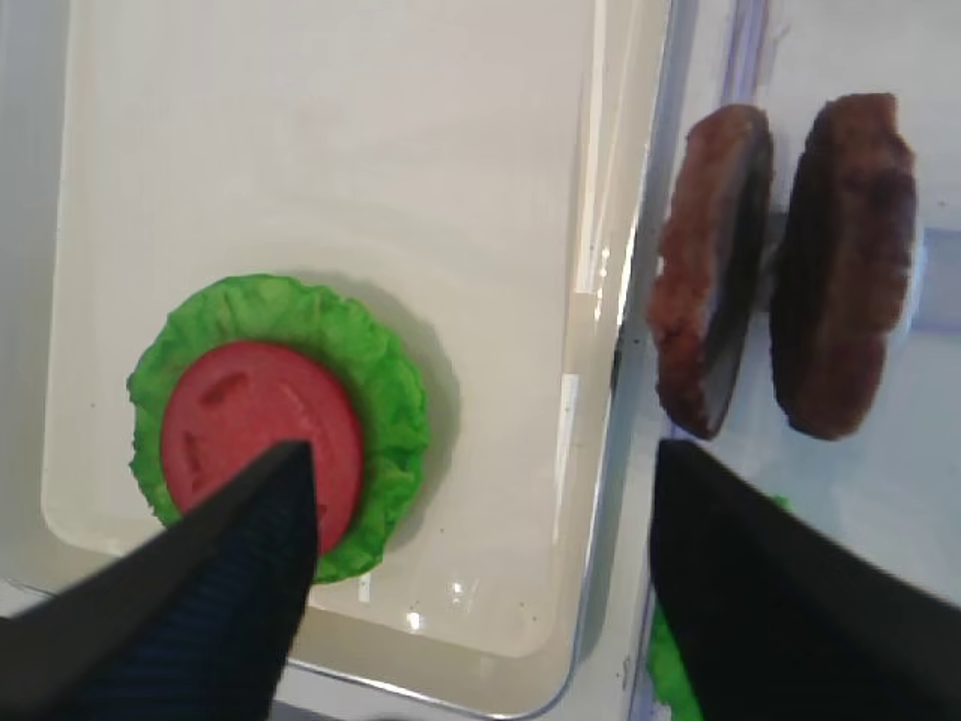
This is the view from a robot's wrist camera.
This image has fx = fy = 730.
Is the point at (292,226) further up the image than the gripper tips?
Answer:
yes
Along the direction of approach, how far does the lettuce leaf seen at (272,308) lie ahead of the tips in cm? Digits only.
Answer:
15.1
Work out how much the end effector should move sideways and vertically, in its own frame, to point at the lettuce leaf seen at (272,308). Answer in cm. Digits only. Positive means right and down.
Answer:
(-7.7, 2.1)
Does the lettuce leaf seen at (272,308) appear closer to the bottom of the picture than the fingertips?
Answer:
no
